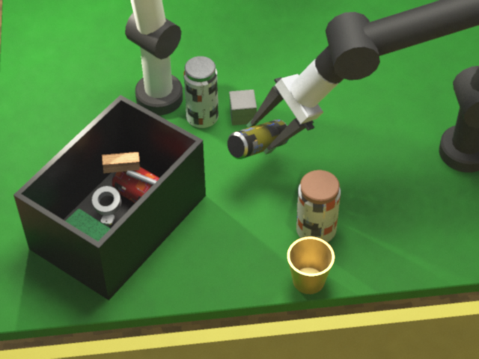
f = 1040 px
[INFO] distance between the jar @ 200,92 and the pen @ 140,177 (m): 0.2
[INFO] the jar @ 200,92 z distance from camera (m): 2.1
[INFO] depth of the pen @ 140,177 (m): 2.0
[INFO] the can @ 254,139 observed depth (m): 2.0
